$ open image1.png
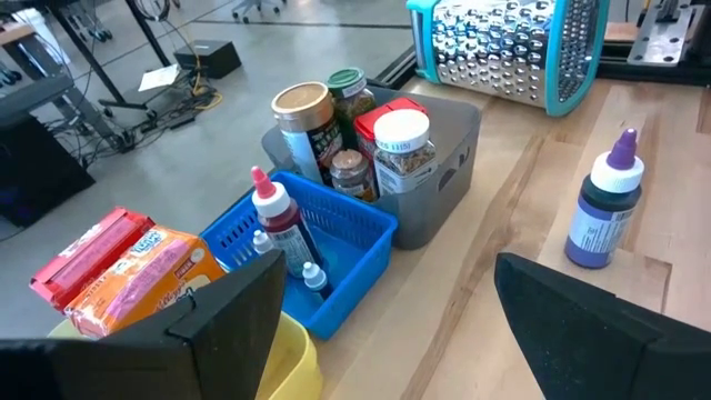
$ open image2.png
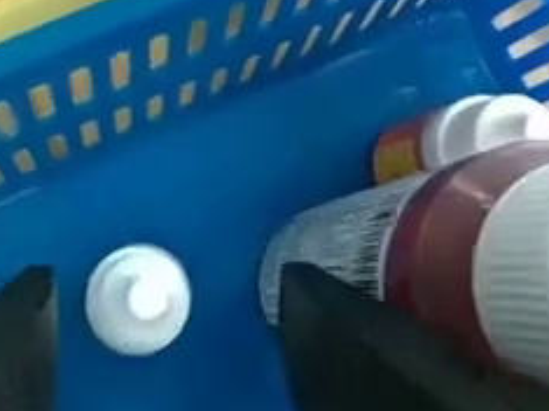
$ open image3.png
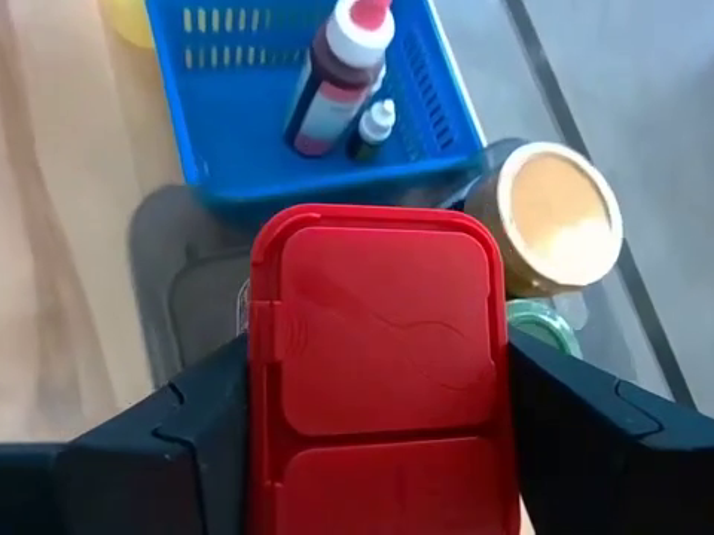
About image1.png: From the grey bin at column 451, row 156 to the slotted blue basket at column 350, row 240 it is 0.124 m.
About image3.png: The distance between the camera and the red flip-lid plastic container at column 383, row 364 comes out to 0.081 m.
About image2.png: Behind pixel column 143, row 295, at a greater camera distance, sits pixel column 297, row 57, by 0.040 m.
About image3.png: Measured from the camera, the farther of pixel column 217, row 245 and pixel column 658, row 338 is pixel column 658, row 338.
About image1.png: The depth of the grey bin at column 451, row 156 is 0.302 m.
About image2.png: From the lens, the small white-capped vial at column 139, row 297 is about 0.119 m away.
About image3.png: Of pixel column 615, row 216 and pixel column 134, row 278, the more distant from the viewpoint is pixel column 134, row 278.
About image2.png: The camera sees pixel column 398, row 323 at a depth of 0.089 m.
